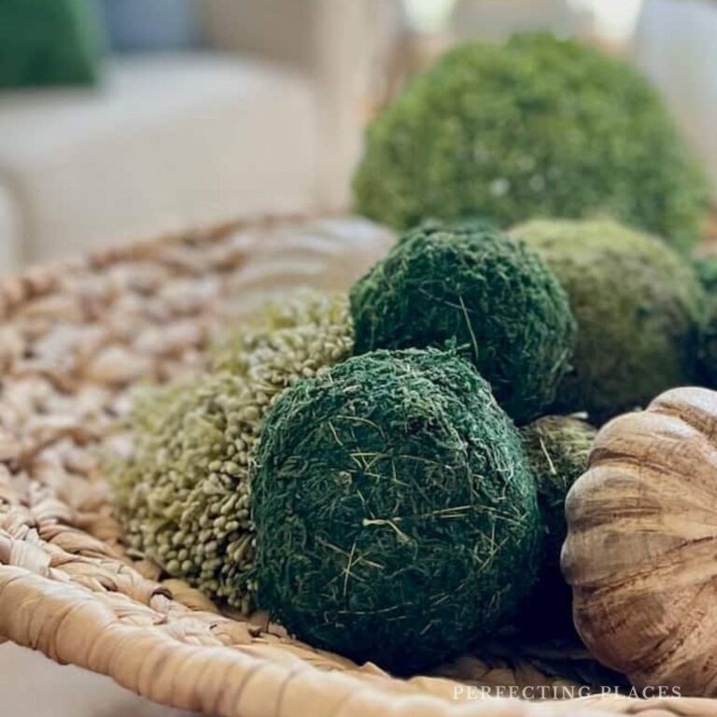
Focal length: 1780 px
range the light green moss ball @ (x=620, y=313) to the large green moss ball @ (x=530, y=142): 190 mm.
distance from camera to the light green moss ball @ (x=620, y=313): 642 mm.
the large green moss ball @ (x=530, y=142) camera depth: 812 mm.
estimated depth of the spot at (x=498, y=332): 576 mm.
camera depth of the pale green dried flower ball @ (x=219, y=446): 591 mm.
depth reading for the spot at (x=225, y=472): 584 mm.
